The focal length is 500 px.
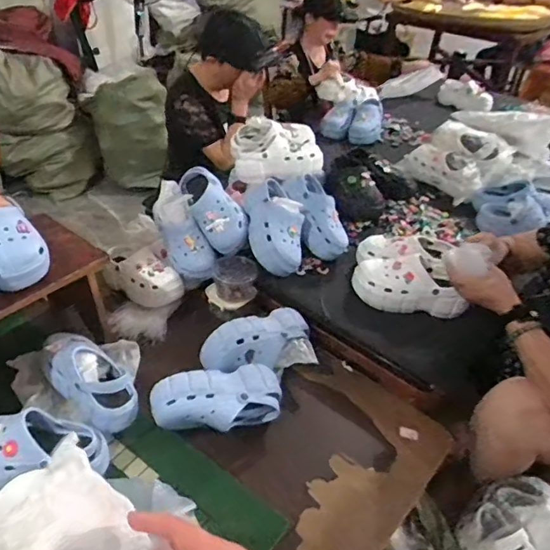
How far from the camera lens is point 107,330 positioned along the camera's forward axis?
1150 mm

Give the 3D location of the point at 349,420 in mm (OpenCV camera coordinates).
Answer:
(158, 311, 1105)

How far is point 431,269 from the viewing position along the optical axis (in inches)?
50.74

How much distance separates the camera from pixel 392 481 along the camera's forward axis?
3.372ft

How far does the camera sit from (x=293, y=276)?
1.360m

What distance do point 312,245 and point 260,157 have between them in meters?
0.333

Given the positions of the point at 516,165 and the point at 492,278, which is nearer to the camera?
the point at 492,278

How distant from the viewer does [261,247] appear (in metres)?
1.283

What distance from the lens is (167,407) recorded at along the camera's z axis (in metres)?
0.960

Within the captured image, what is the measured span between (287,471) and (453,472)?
0.447 meters

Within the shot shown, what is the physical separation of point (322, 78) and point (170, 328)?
1.773 meters

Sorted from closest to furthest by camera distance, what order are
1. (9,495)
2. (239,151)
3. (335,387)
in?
(9,495) < (335,387) < (239,151)

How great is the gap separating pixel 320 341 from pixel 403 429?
0.275 m

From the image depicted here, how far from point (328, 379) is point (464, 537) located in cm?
42.9

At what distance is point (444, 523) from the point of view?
3.819ft

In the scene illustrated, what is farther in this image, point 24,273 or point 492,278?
point 492,278

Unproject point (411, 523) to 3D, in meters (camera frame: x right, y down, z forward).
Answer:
(0.285, 0.525, 1.110)

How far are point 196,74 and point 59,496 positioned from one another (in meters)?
1.697

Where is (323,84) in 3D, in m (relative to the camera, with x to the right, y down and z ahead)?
(0.246, -0.979, 2.542)

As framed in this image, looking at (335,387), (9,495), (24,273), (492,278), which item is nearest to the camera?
(9,495)

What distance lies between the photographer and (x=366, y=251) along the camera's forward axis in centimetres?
138.1

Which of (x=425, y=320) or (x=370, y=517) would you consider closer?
(x=370, y=517)

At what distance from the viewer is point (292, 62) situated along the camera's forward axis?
2.595m
